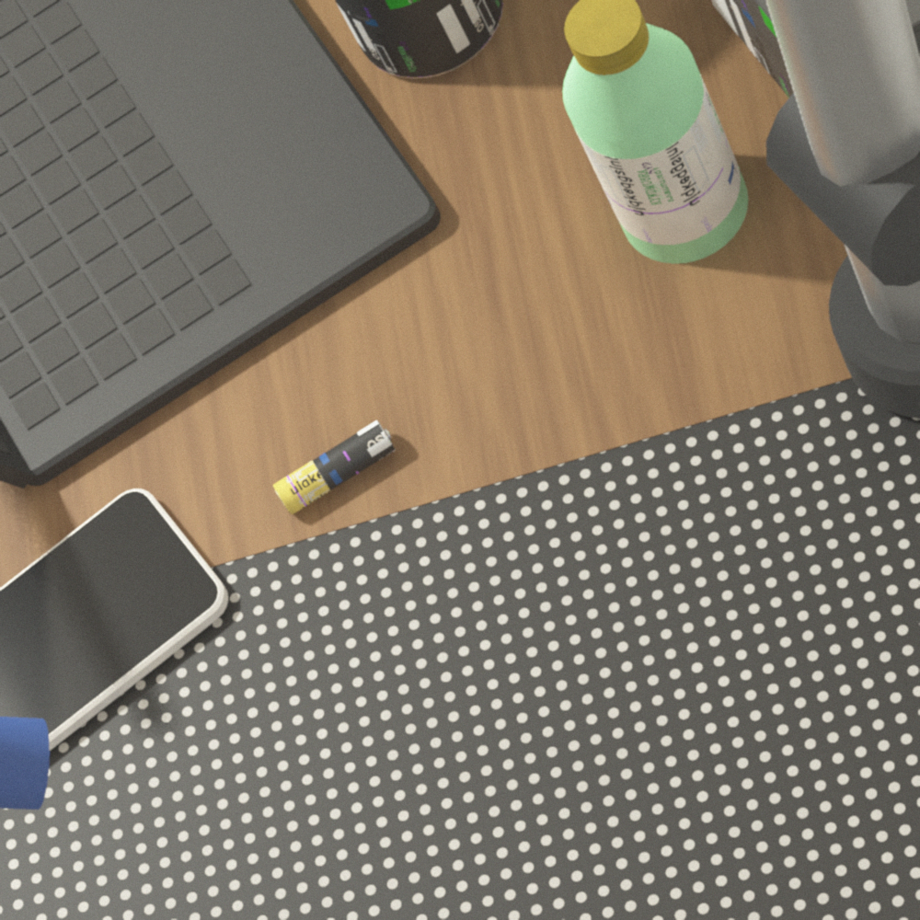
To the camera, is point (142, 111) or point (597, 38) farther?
point (142, 111)

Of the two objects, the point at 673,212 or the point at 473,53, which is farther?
the point at 473,53

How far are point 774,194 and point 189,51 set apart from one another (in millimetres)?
277

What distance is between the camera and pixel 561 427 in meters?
1.491

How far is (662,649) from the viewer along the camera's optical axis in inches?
56.37

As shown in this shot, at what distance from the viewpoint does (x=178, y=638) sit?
58.56 inches

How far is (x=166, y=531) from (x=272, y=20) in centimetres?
24.6

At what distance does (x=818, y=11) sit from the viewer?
1.237 m

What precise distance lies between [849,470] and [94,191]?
364 mm

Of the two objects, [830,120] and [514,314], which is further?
[514,314]

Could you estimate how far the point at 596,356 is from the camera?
150.2 centimetres

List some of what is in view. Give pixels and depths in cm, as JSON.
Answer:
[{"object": "bottle", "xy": [651, 133], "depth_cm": 143.1}]

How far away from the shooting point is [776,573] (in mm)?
1433

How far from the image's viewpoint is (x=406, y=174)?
1557 mm

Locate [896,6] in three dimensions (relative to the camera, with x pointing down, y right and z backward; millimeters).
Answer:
(-153, 147, -1257)

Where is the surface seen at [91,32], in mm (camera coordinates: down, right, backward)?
(-189, -163, -1642)

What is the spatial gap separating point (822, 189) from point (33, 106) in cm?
43.5

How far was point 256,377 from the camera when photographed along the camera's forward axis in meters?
1.545
